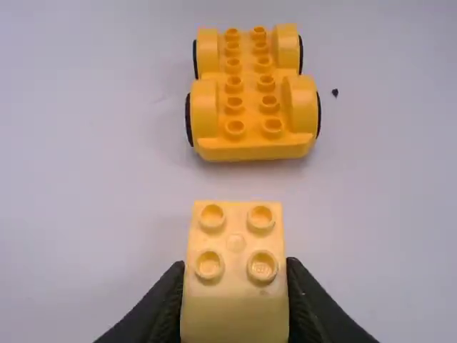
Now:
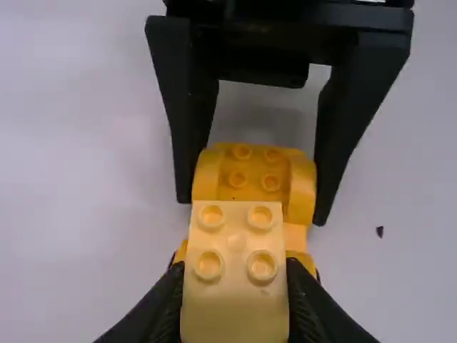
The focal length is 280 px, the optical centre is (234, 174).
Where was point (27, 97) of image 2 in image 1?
[29, 37]
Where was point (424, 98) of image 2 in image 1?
[375, 14]
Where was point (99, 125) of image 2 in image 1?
[92, 50]
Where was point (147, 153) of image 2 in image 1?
[133, 63]
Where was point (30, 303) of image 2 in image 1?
[30, 161]
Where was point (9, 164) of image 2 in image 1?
[13, 78]
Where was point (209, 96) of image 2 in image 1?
moved
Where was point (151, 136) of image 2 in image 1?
[136, 53]
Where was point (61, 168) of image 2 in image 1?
[58, 78]
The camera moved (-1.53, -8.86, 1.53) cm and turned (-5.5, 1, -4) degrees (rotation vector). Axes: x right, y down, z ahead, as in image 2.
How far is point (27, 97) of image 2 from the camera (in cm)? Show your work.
In image 1: (29, 37)
Lens distortion: small
Without the rotation = (29, 37) rotated by (5.5, -1, 4) degrees = (21, -16)
Parallax in y = -16 - 97 = -113 px
Pixels from centre = -16 - 174 = -190 px
Depth = (focal length * move down - pixels from centre * move ahead) / parallax = (280 * (-8.86) - (-190) * 1.53) / (-113) = (-2480.8 - (-290.7)) / (-113) = -2190.1 / (-113) = 19.4 cm
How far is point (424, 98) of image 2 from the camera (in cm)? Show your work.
In image 1: (375, 14)
Lens distortion: small
Without the rotation = (375, 14) rotated by (5.5, -1, 4) degrees = (390, -11)
Parallax in y = -11 - 98 = -109 px
Pixels from centre = -11 - 174 = -185 px
Depth = (focal length * move down - pixels from centre * move ahead) / parallax = (280 * (-8.86) - (-185) * 1.53) / (-109) = (-2480.8 - (-283.05)) / (-109) = -2197.75 / (-109) = 20.2 cm
